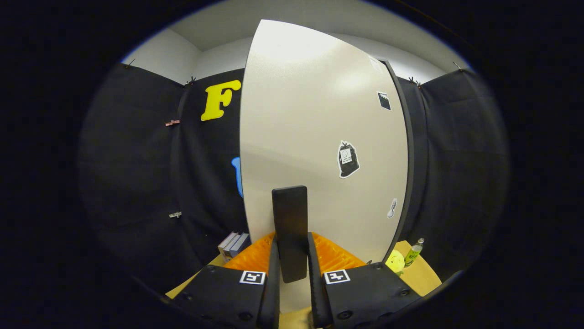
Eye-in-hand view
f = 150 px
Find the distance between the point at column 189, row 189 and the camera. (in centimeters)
Roughly 78.0 cm.
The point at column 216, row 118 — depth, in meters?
Roughly 0.758 m.
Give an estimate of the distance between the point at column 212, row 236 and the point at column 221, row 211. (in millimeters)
Roughly 257 mm.
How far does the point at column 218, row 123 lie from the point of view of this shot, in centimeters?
Roughly 76.2 cm.
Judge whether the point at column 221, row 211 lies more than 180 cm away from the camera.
No.
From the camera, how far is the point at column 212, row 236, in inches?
Roughly 32.5 in.
